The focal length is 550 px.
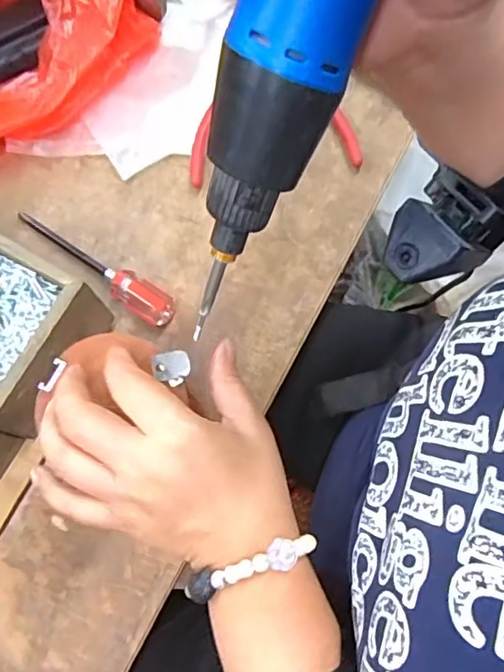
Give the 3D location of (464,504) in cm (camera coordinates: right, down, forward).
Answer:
(7.2, 5.7, 17.8)

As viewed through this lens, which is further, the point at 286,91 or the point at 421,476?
the point at 421,476

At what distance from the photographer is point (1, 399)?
31.2 cm

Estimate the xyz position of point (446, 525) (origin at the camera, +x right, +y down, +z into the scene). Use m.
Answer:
(0.067, 0.066, 0.180)

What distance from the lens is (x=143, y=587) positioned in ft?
1.14

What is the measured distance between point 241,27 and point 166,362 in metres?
0.17

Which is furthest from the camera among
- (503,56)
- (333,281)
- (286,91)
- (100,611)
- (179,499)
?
(333,281)

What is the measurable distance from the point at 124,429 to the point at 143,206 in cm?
23.1

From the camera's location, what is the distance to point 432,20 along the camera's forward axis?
17.6 centimetres

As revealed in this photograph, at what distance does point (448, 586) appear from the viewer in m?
0.17

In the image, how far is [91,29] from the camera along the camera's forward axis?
420mm

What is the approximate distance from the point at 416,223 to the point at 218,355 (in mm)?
117

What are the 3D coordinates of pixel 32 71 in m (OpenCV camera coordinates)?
(-0.164, -0.193, 0.456)

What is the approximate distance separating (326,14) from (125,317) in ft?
0.92

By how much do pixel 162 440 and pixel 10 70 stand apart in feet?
1.15

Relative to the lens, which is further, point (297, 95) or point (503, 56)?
point (503, 56)

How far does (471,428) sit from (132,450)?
5.54 inches

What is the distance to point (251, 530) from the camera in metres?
0.24

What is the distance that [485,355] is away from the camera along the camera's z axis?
202 millimetres

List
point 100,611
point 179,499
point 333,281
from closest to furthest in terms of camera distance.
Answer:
point 179,499 → point 100,611 → point 333,281

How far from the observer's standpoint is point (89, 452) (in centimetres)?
24.6

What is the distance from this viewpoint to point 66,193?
0.44 meters

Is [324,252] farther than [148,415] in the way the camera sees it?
Yes
